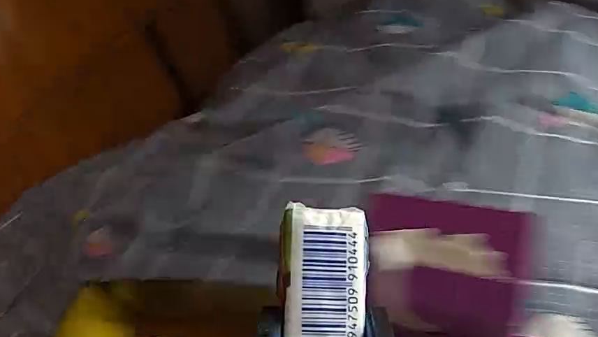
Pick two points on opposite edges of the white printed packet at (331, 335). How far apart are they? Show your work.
Real size ~ 2.0 cm
Endpoints: (282, 334), (362, 336)
Apparent size = sqrt((362 - 282)**2 + (336 - 334)**2) = 80 px
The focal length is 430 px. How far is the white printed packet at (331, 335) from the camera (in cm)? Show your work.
Distance from the camera = focal length * real size / apparent size = 430 * 2.0 / 80 = 10.8 cm
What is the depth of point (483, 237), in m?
0.212
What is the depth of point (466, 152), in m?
0.461
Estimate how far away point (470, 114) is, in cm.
49.0
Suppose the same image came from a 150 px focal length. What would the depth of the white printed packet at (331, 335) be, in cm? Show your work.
Distance from the camera = focal length * real size / apparent size = 150 * 2.0 / 80 = 3.8 cm
